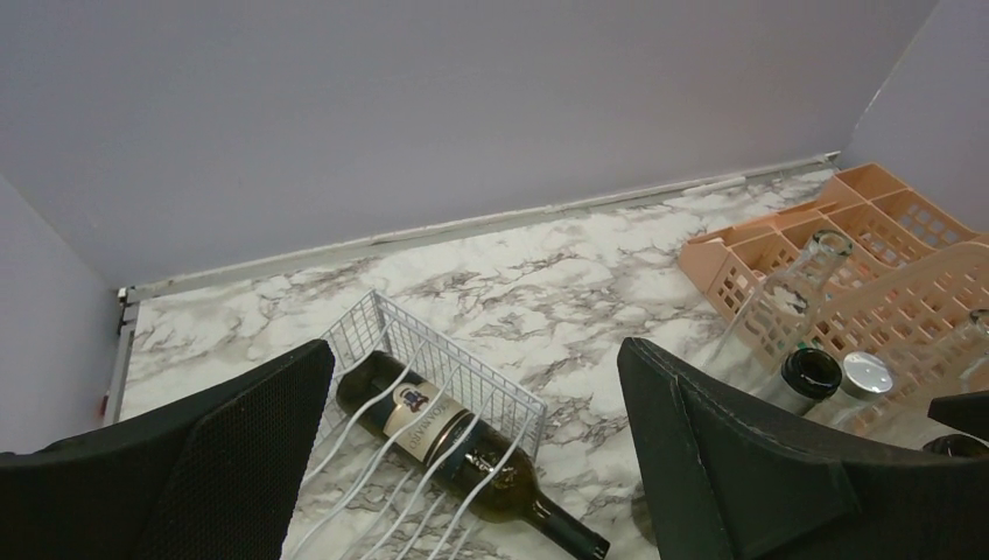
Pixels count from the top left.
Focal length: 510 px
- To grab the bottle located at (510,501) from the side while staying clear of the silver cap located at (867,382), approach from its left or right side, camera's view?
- left
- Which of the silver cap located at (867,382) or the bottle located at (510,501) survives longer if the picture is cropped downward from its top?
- the bottle
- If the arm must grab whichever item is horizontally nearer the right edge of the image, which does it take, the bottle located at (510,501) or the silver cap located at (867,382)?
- the silver cap
